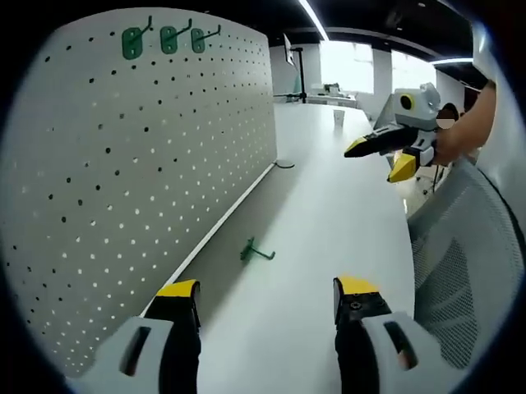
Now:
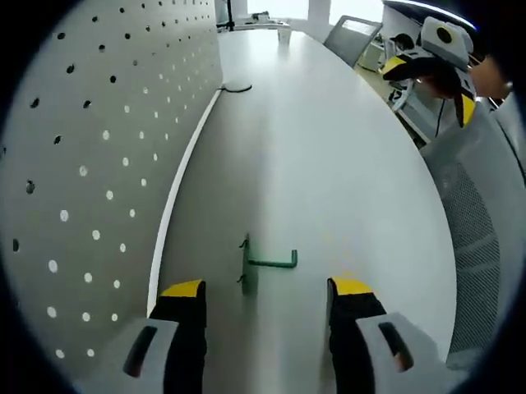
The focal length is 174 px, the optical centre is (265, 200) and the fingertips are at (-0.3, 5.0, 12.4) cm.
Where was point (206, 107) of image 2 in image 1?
[258, 176]
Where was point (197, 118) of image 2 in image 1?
[246, 184]
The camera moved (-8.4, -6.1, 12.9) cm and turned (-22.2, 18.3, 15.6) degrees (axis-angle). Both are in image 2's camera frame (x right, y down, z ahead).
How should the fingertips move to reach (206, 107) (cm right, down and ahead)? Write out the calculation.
Same point in image 1: (258, 176)
Lens distortion: too large to triangulate
Depth ≈ 21.9 cm
Right of the camera ≈ -8.6 cm
Down from the camera ≈ -13.7 cm
Offset = (right, down, depth) - fingertips = (-8.6, -13.7, 21.9) - (-0.3, 5.0, 12.4) = (-8.3, -18.7, 9.5) cm
Would the fingertips close on that exact spot? no
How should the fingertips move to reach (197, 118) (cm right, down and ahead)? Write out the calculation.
Same point in image 1: (246, 184)
Lens distortion: too large to triangulate
Depth ≈ 19.6 cm
Right of the camera ≈ -8.8 cm
Down from the camera ≈ -10.6 cm
Offset = (right, down, depth) - fingertips = (-8.8, -10.6, 19.6) - (-0.3, 5.0, 12.4) = (-8.5, -15.6, 7.2) cm
Would the fingertips close on that exact spot? no
